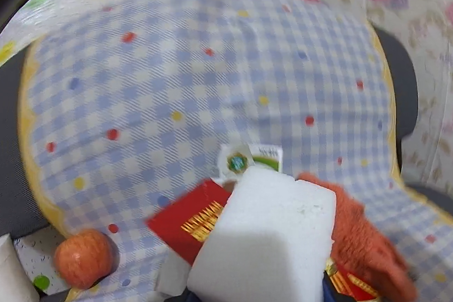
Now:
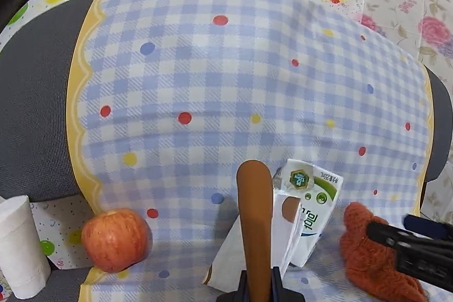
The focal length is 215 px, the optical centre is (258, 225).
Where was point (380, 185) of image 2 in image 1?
[343, 152]
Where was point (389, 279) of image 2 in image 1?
[356, 250]
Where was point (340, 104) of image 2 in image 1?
[270, 78]
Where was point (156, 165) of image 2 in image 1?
[102, 183]
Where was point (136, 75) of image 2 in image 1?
[68, 109]
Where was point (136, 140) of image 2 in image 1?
[80, 165]
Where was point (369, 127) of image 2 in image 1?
[311, 94]
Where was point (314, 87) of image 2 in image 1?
[236, 69]
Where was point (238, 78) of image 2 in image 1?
[152, 84]
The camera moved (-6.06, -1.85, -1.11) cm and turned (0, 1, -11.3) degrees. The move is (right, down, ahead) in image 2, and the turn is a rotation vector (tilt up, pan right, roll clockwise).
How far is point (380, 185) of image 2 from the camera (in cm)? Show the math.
Same point in image 1: (343, 152)
Lens distortion: too large to triangulate
Estimated depth ~ 32.8 cm
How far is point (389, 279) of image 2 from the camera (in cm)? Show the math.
Same point in image 1: (356, 250)
Lens distortion: too large to triangulate
Estimated depth ~ 19.6 cm
